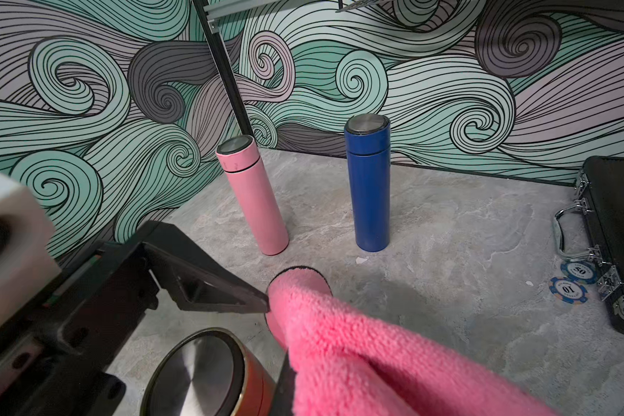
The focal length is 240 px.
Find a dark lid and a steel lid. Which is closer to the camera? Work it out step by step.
Dark lid: pixel (235, 144), depth ≈ 39.2 cm
Steel lid: pixel (194, 388), depth ≈ 13.4 cm
Comparison: 13.4 < 39.2
Answer: steel lid
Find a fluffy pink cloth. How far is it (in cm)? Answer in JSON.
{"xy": [381, 382], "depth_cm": 6.0}
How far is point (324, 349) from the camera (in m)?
0.069
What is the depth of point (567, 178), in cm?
50.6
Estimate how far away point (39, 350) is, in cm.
10.8
